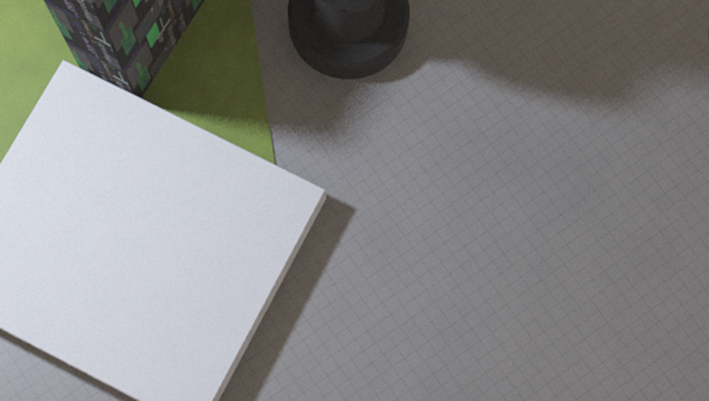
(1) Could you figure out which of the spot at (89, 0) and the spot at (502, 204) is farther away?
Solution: The spot at (502, 204)
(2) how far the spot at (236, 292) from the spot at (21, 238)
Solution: 18.4 centimeters
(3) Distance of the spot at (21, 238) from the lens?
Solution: 110.0 centimeters
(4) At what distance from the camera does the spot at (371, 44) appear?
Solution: 114.4 centimeters
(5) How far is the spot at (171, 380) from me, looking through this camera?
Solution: 107.1 centimeters
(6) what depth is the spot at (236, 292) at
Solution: 109.0 centimeters
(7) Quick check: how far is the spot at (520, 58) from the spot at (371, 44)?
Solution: 13.7 centimeters
